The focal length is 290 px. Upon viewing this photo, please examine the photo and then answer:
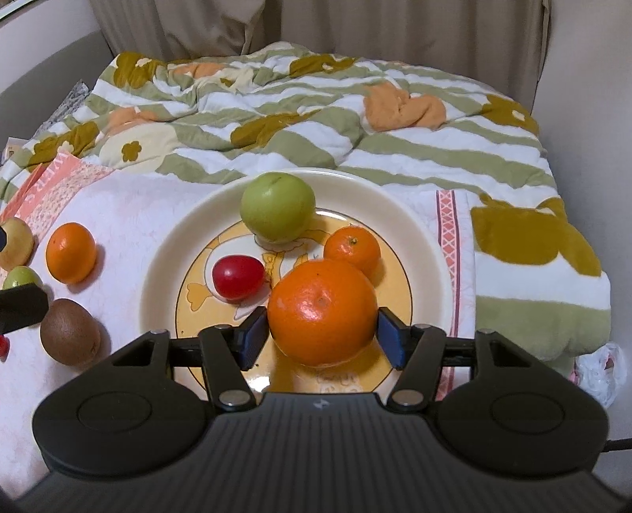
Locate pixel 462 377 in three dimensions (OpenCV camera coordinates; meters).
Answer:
(0.081, 0.076, 0.140)

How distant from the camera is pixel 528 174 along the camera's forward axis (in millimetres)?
510

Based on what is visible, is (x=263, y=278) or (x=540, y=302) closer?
(x=263, y=278)

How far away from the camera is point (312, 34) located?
1.042 m

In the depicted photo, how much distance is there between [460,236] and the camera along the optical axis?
22.0 centimetres

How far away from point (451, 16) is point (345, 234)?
3.878ft

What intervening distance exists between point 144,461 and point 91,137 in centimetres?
112.8

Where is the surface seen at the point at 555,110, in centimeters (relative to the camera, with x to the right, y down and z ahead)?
(78.4, -44.2, 66.8)

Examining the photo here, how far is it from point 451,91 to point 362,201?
0.765 meters

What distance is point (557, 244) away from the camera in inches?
11.73

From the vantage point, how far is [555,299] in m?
0.273

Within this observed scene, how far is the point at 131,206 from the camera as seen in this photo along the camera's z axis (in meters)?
0.272

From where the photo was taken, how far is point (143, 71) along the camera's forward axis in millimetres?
809

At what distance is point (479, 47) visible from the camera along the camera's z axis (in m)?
0.877

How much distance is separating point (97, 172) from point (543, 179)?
845 mm

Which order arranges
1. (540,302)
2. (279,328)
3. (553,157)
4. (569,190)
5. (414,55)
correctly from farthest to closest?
(414,55), (553,157), (569,190), (540,302), (279,328)

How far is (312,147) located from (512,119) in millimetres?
603

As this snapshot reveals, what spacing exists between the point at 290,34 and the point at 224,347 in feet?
4.426

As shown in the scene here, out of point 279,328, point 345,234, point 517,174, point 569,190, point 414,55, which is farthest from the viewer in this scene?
point 414,55

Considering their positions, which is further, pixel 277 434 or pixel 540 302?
pixel 540 302

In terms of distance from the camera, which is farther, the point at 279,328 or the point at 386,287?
the point at 386,287

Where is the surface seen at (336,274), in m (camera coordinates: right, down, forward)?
(0.007, 0.014, 0.131)

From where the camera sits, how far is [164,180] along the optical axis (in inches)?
12.96
